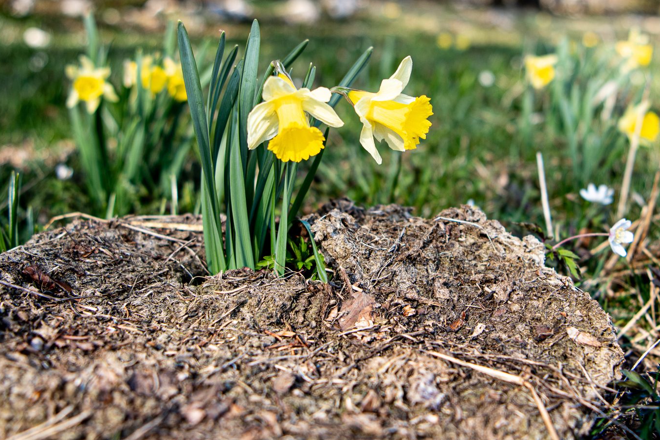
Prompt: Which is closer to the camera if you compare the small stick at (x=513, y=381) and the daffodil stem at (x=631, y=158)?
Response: The small stick sits closer.

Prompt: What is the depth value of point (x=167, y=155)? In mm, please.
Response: Looks like 535 millimetres.

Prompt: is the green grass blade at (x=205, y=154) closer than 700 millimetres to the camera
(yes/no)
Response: yes

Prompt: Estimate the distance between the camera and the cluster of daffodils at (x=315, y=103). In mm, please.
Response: That's 354 millimetres.

